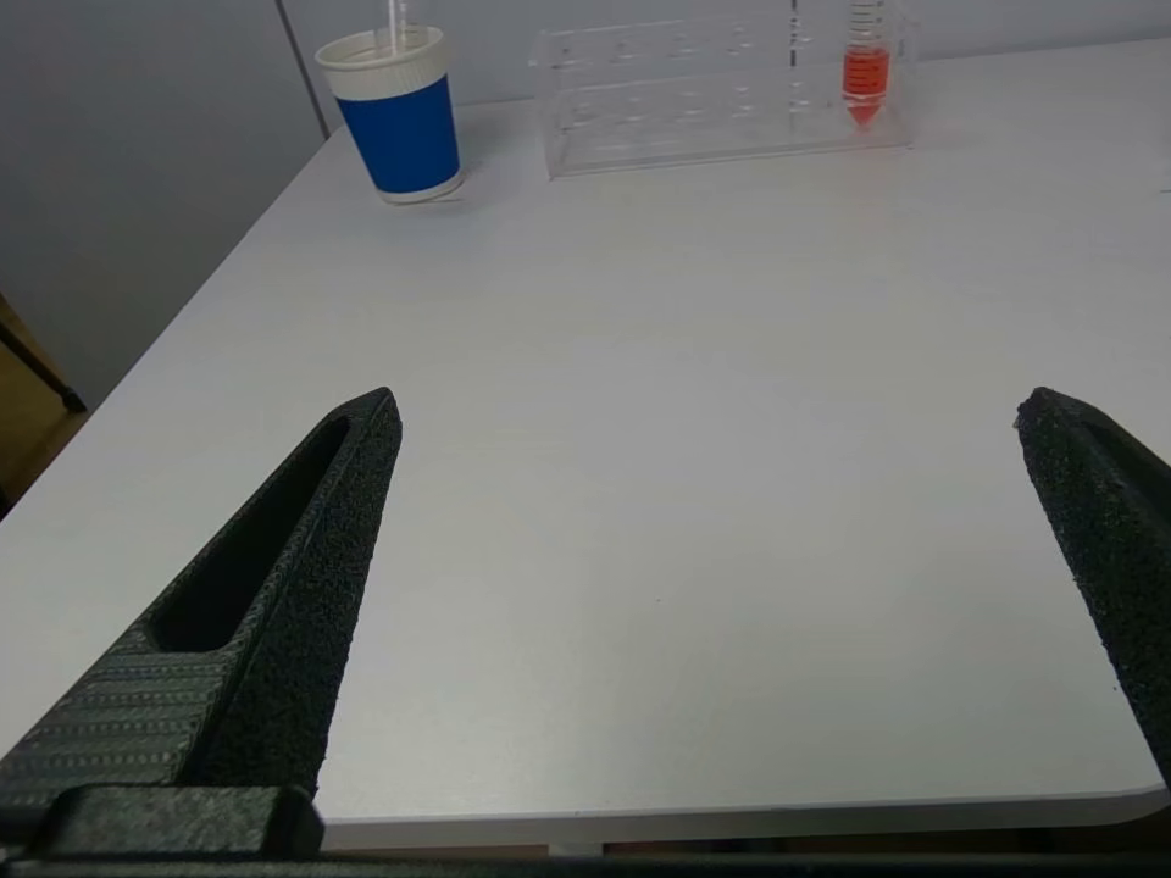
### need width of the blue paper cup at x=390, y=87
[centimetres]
6.6

